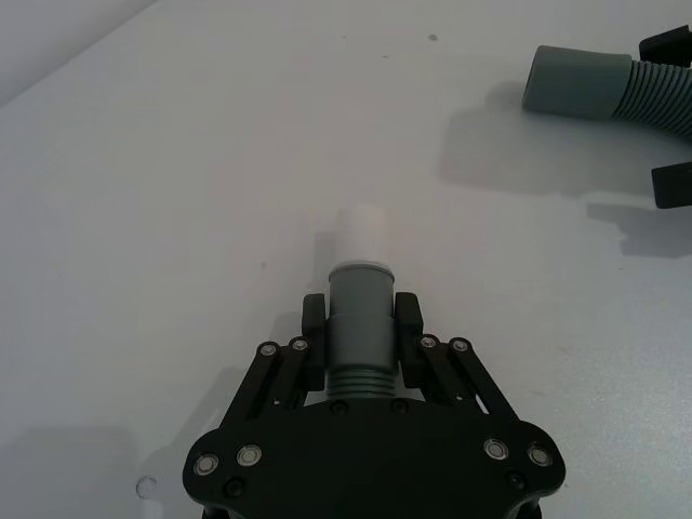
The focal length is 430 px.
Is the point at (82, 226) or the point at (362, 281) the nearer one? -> The point at (362, 281).
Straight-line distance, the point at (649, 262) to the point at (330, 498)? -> Approximately 6.0 in.
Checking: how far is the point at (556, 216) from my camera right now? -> Approximately 6.7 in.
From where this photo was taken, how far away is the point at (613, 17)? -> Approximately 9.2 in.
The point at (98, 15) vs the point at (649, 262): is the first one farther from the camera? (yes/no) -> Yes.
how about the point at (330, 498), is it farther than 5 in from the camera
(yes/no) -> No.
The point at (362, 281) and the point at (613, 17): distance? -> Approximately 8.7 in.
